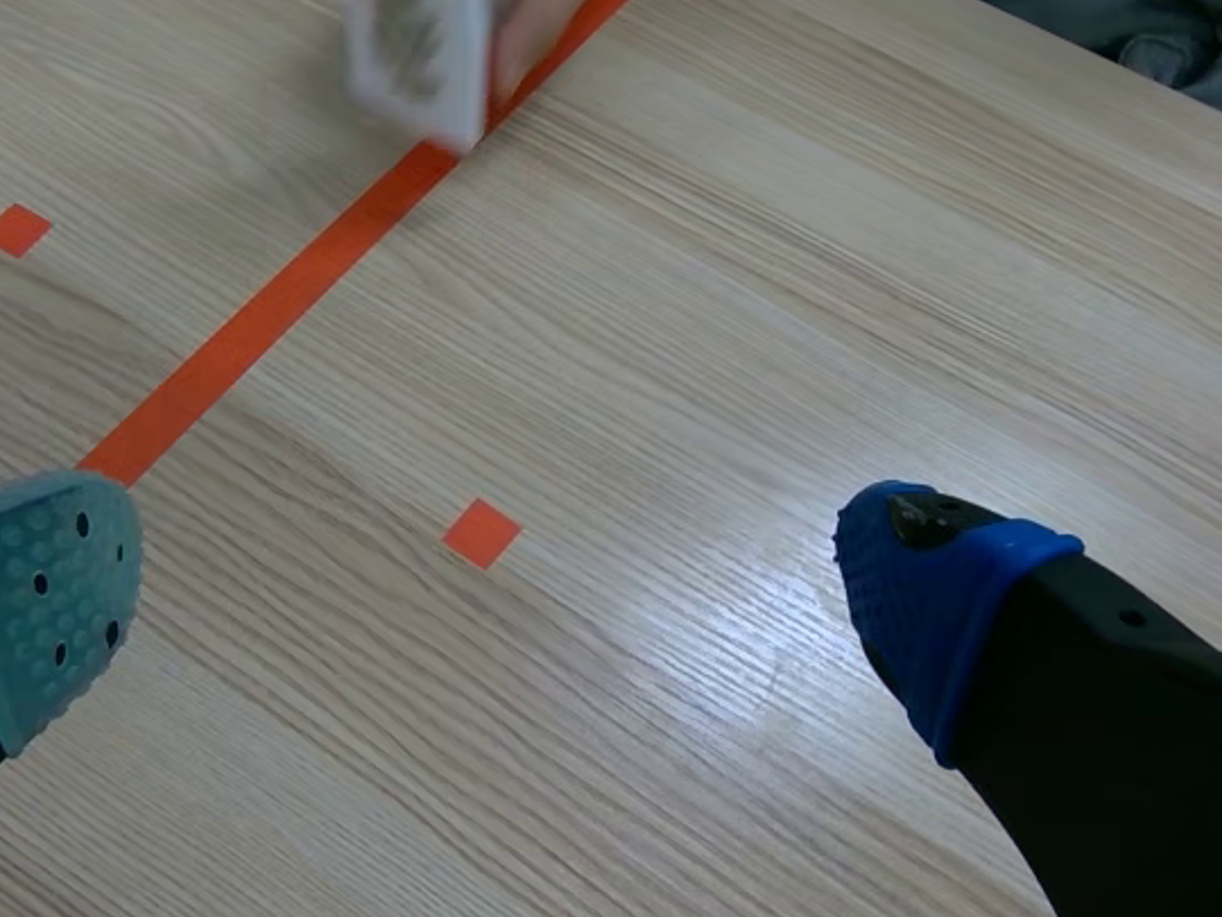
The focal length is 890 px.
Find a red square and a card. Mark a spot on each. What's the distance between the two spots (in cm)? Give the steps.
Red square: at (483, 533), depth ≈ 30.4 cm
Card: at (424, 7), depth ≈ 30.8 cm
Difference across the image ≈ 18.5 cm
Depth difference = 30.8 − 30.4 = 0.4 cm
Straight-line distance = √(difference across the image² + depth difference²) = √(18.5² + 0.4²) = 18.5 cm
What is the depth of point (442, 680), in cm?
28.1
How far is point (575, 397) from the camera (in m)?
0.332
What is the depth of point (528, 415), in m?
0.326
